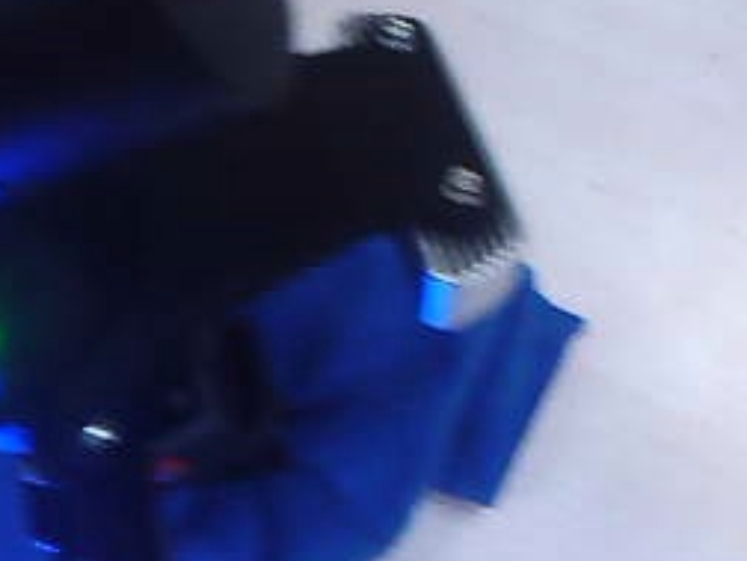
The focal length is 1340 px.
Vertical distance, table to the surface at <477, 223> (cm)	13
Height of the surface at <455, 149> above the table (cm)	13
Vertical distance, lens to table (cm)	39
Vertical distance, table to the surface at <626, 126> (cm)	0
